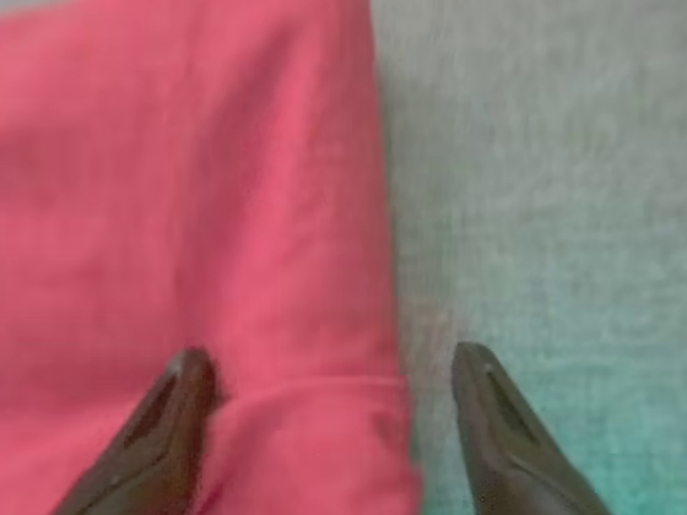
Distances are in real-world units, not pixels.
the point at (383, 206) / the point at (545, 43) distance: 0.054 metres.
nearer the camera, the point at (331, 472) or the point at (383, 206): The point at (331, 472).
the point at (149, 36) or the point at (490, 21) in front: The point at (149, 36).
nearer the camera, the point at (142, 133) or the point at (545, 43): The point at (142, 133).
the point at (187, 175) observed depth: 0.104 metres.
